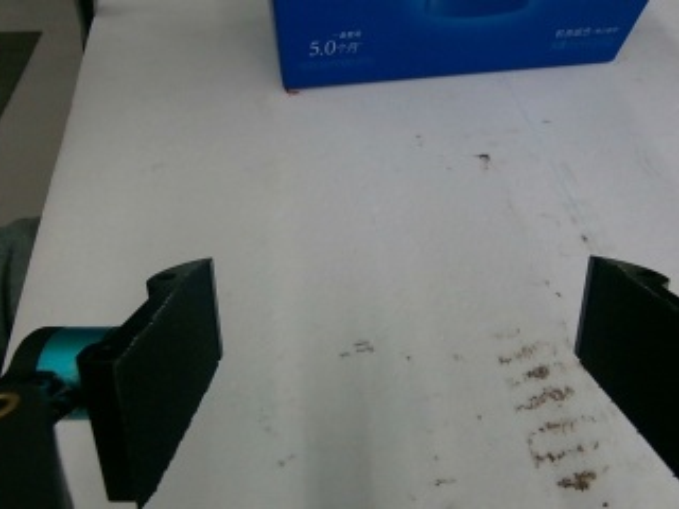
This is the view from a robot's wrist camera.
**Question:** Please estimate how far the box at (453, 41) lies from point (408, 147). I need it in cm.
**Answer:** 8.2

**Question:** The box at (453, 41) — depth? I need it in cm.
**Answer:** 30.2

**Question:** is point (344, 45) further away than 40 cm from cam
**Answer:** No.

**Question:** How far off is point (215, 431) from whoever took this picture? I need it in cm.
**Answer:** 19.6

